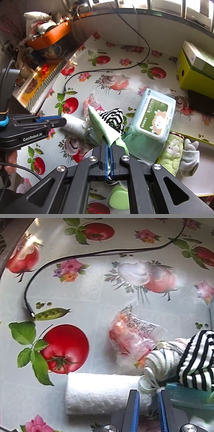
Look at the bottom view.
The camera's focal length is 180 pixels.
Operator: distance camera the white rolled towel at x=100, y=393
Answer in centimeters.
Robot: roughly 18.4 centimeters
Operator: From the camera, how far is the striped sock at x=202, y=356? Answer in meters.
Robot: roughly 0.164 meters
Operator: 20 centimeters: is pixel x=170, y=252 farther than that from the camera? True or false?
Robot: true
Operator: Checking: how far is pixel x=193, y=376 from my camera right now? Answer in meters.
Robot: roughly 0.158 meters
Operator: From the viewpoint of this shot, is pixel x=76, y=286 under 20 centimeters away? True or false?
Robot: false
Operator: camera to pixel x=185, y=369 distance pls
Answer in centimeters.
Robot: roughly 16.2 centimeters
